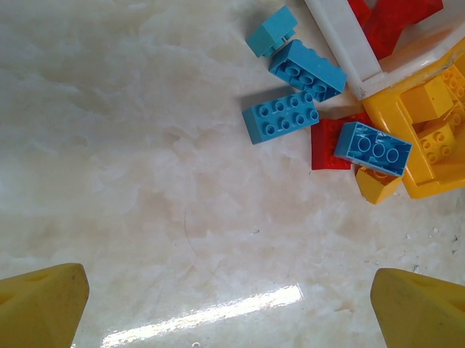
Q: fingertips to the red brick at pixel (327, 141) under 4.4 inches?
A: no
